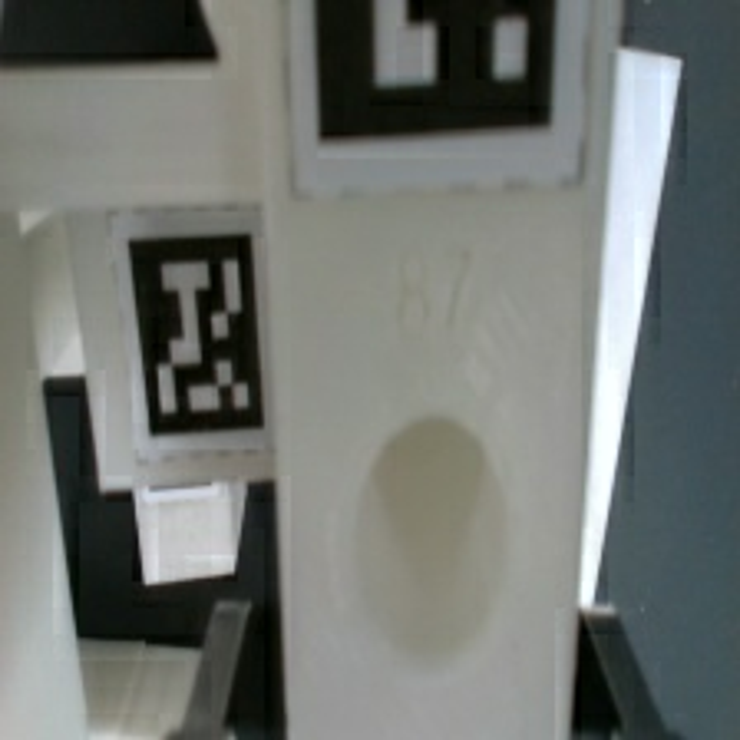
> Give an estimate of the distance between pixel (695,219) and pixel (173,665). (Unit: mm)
They're about 227mm apart.
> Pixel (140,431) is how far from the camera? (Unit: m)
Pixel (140,431) sits about 0.091m away.
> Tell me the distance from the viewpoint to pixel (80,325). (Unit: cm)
It's about 8.8cm away.
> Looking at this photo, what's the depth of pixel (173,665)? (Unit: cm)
About 22.0cm.
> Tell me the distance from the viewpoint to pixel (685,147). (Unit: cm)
Its depth is about 18.4cm.
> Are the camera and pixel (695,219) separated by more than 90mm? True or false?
True
